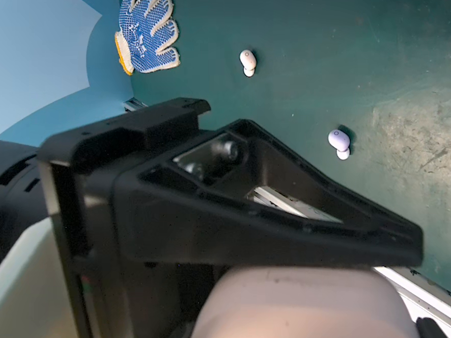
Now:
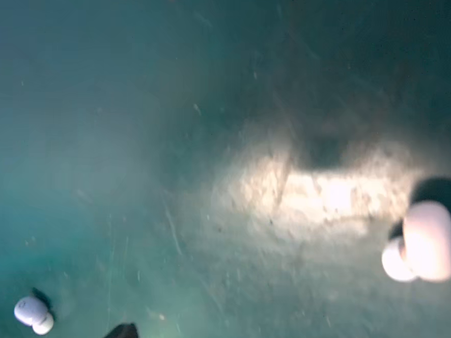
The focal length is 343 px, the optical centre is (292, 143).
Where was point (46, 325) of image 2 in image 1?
[347, 153]
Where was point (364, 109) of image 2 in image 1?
out of view
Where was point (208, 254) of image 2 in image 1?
out of view
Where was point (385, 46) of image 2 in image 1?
out of view
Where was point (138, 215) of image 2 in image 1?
out of view
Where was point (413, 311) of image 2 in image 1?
out of view
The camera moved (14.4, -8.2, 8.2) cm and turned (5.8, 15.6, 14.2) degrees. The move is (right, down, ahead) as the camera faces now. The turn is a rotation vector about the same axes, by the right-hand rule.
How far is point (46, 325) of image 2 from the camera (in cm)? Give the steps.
Same point in image 1: (347, 153)
Lens distortion: small, but non-square pixels can throw off triangulation
Estimated depth ≈ 24.6 cm
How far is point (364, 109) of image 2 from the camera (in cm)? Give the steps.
Same point in image 1: out of view, so can't triangulate
Estimated depth ≈ 10.5 cm
